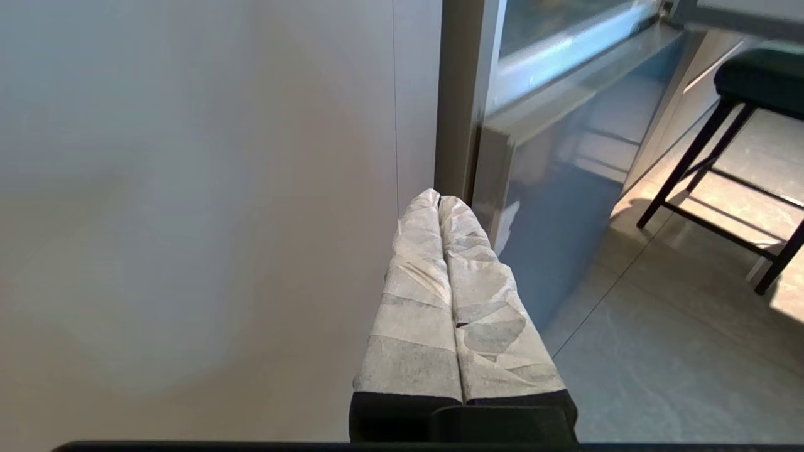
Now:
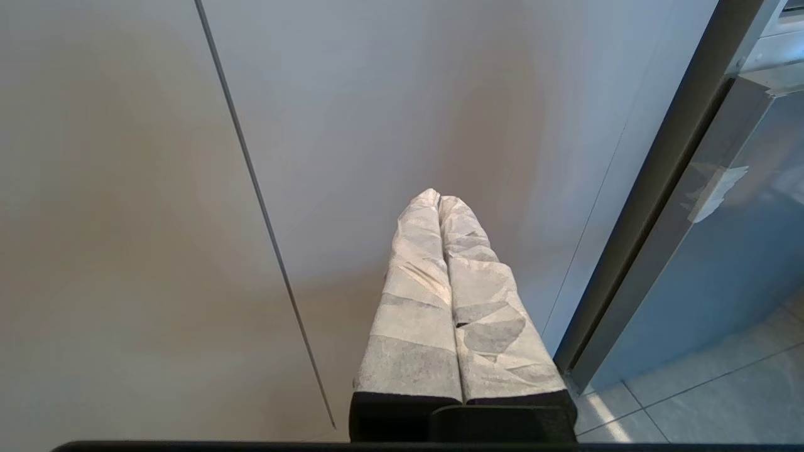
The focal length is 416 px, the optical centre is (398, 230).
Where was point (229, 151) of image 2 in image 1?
out of view
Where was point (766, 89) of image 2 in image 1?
[507, 138]
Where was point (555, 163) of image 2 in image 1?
[336, 256]
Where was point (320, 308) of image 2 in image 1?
out of view
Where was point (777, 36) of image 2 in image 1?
[501, 80]
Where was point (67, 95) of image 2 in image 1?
out of view
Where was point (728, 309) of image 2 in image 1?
[552, 290]
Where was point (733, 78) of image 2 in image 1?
[480, 127]
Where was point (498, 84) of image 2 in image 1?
[216, 221]
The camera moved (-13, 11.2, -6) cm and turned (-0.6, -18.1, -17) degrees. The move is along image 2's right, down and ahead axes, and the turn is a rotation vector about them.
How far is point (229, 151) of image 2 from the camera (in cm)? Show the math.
In image 1: out of view, so can't triangulate
Estimated depth: about 36.6 cm
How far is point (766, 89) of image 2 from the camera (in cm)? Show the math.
In image 1: (507, 138)
Lens distortion: small
With the camera's turn undone = (507, 138) rotated by (0.6, 18.1, 17) degrees = (693, 182)
Shift in y = 182 - 89 = 93 px
Pixels from centre = 182 - 230 = -48 px
Depth = (focal length * move down - pixels from centre * move ahead) / shift = (416 * 11.2 - (-48) * (-6)) / 93 = (4659.2 - 288) / 93 = 4371.2 / 93 = 47.0 cm
